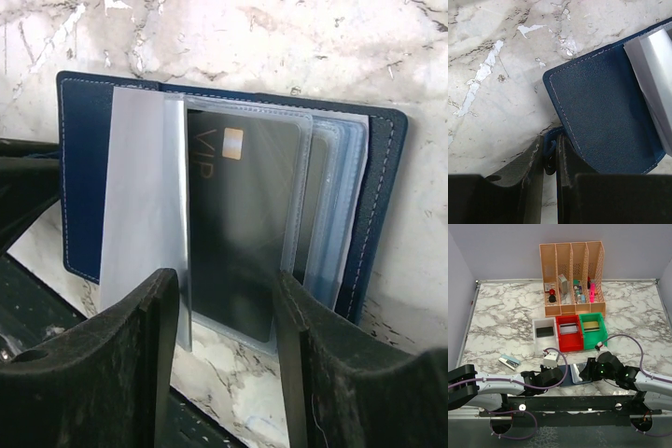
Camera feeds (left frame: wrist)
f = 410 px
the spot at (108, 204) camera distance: 17 centimeters
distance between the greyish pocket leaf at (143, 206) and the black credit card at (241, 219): 4 centimeters
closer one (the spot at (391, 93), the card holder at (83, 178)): the spot at (391, 93)
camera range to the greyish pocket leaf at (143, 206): 16 centimeters
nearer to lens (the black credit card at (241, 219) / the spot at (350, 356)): the spot at (350, 356)
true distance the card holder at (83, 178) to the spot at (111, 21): 8 centimeters
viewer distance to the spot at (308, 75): 15 centimeters
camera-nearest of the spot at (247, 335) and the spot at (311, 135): the spot at (311, 135)
